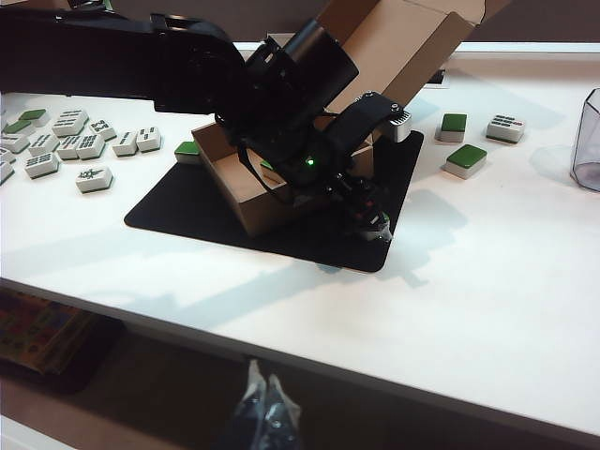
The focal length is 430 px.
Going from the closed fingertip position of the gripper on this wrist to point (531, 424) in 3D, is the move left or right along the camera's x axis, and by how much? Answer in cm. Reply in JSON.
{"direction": "right", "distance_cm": 19.1}

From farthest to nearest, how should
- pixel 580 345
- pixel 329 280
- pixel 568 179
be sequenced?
pixel 568 179, pixel 329 280, pixel 580 345

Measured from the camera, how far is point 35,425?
3.943 feet

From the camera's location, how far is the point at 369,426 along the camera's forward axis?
109.7 centimetres

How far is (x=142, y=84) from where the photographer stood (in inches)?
12.04

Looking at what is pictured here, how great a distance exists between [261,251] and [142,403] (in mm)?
930

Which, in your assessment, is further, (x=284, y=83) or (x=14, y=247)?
(x=14, y=247)

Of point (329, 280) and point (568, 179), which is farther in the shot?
point (568, 179)

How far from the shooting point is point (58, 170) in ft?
2.345

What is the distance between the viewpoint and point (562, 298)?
0.416 m

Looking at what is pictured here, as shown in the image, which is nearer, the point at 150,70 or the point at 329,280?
the point at 150,70

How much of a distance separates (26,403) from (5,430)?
1.115 metres

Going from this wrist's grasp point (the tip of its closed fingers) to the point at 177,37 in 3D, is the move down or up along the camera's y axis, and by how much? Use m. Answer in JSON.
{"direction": "up", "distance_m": 0.165}

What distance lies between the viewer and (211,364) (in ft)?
4.173

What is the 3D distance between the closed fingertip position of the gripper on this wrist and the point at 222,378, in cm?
123.3

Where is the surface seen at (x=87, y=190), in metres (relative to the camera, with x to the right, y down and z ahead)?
(-0.331, -0.050, 0.652)

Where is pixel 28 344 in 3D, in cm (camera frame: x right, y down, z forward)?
(-74.7, 32.6, 115.4)

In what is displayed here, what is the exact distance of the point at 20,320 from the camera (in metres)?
1.218

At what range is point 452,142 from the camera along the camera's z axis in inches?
24.70

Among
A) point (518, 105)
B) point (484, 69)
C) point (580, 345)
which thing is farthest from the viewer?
point (484, 69)

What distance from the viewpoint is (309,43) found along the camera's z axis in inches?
12.95

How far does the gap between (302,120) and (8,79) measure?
8.15 inches

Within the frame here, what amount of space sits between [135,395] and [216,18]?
3.373 feet

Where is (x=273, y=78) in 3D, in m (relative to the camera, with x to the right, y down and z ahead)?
(-0.025, -0.114, 0.333)

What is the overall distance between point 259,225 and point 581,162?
1.298 feet

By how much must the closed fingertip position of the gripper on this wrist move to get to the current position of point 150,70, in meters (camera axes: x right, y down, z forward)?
(-0.100, -0.145, 0.206)

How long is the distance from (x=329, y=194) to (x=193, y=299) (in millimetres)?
193
